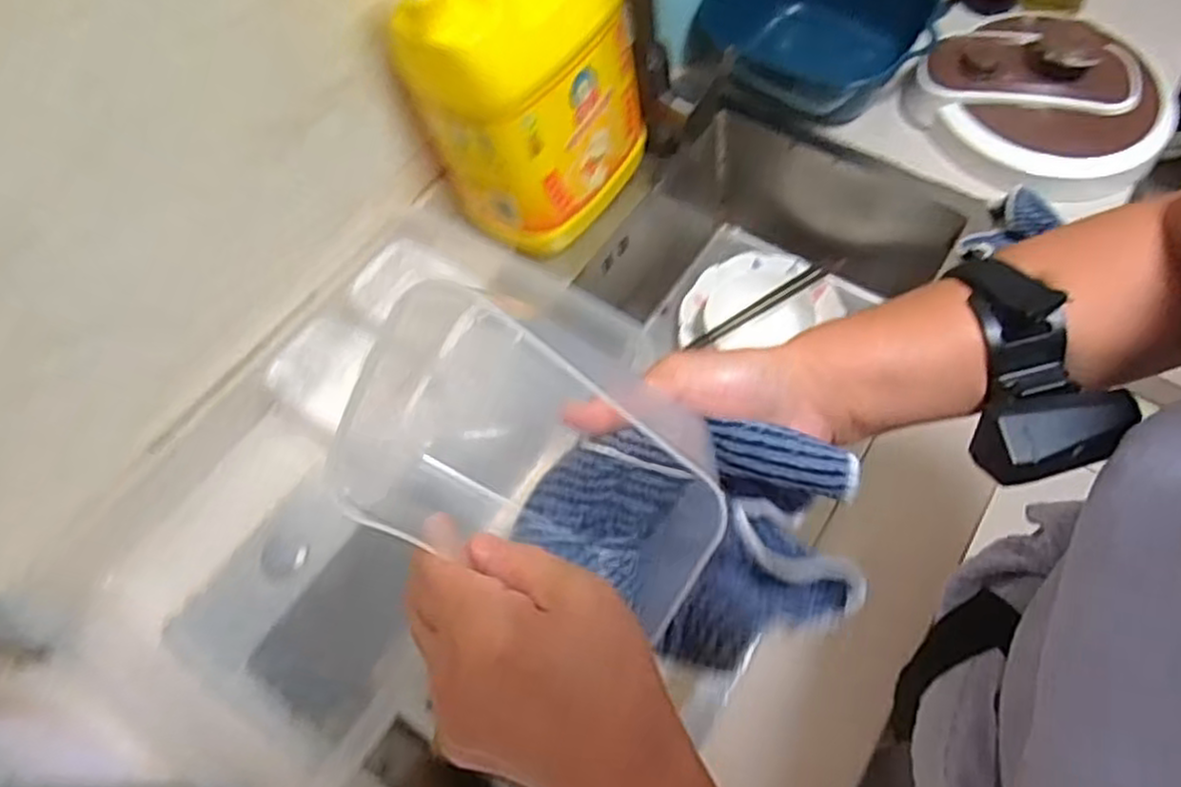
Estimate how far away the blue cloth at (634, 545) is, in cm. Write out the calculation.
Endpoints: (529, 493), (855, 491)
Physical span ≈ 14.0 cm
Span in pixels = √((855 - 529)² + (493 - 491)²) = 326 px
Focal length ≈ 750 px
Depth = focal length · physical span / span in pixels = 750 · 14.0 / 326 = 32.2 cm
